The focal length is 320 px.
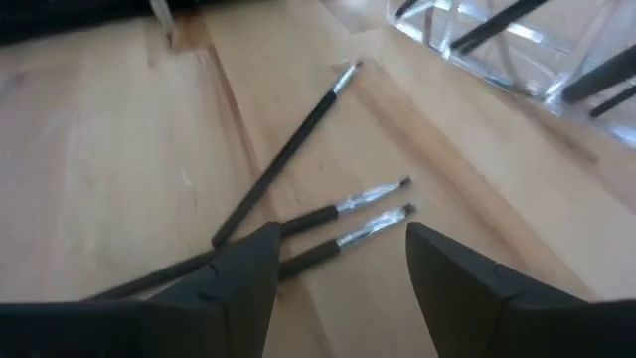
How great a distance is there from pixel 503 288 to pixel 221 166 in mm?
127

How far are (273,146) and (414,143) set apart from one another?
0.070 m

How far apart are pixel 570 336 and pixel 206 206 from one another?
0.422 feet

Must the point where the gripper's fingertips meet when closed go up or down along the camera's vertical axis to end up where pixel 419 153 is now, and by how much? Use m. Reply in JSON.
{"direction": "up", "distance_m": 0.032}

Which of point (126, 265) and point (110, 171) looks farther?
point (110, 171)

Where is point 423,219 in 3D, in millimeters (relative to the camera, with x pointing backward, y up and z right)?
(-134, -16, 45)

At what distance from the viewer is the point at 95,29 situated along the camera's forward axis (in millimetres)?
245

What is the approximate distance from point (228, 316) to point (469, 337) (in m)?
0.053

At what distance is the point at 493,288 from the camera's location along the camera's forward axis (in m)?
0.064

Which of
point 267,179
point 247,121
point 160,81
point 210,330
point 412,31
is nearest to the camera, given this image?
point 210,330

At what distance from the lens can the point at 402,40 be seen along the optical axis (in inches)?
8.53

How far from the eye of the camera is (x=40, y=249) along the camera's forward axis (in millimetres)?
133

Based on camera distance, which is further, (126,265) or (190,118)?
(190,118)

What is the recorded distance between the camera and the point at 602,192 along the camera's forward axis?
0.138m

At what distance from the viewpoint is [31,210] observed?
0.475 ft

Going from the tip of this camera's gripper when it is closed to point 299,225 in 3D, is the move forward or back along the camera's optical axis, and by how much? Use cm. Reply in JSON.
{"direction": "forward", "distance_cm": 2.4}

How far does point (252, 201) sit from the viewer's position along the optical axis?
142 mm

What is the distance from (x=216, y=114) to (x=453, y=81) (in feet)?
0.454

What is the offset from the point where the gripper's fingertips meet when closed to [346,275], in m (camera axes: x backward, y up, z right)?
(-0.012, -0.017, 0.001)

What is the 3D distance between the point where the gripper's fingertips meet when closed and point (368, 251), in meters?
0.022

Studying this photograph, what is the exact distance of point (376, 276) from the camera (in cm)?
12.0

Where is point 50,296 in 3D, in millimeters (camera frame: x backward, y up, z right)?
(-120, -44, -100)

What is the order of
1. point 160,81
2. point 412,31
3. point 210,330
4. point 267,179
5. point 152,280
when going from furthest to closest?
1. point 412,31
2. point 160,81
3. point 267,179
4. point 152,280
5. point 210,330

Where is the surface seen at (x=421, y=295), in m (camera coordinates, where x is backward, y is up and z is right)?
(-0.094, -0.034, 0.031)

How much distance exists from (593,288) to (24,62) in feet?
1.118

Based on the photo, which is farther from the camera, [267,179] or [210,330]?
[267,179]

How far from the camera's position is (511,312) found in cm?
5.8
